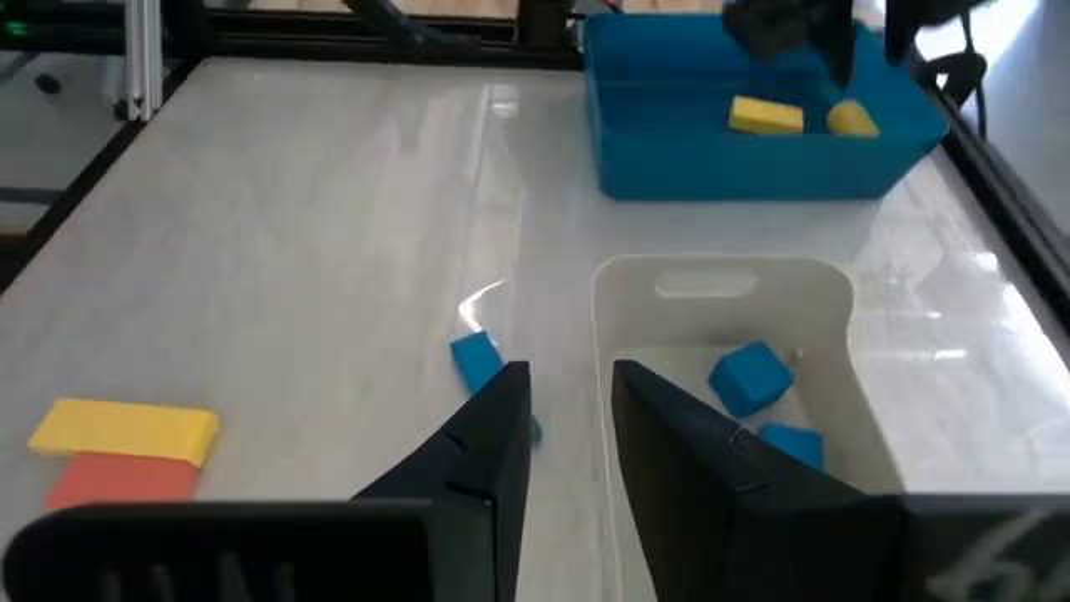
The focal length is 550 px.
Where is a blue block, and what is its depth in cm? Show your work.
Position in the image: (753, 378)
Edges: (721, 397), (778, 359)
Apparent span = sqrt((778 - 721)^2 + (397 - 359)^2) = 69 px
Physical span: about 3.7 cm
Depth = focal length * physical span / apparent span = 550 * 3.7 / 69 = 29.5 cm
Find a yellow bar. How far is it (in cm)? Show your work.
Position in the image: (87, 425)
Edges: (38, 424), (212, 438)
Apparent span = sqrt((212 - 38)^2 + (438 - 424)^2) = 175 px
Physical span: about 9.2 cm
Depth = focal length * physical span / apparent span = 550 * 9.2 / 175 = 28.9 cm
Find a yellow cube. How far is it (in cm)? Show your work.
Position in the image: (759, 116)
Edges: (730, 111), (802, 125)
Apparent span = sqrt((802 - 730)^2 + (125 - 111)^2) = 73 px
Physical span: about 6.2 cm
Depth = focal length * physical span / apparent span = 550 * 6.2 / 73 = 46.7 cm
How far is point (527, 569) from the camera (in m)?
0.263
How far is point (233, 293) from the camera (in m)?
0.368
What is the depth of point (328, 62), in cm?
55.1
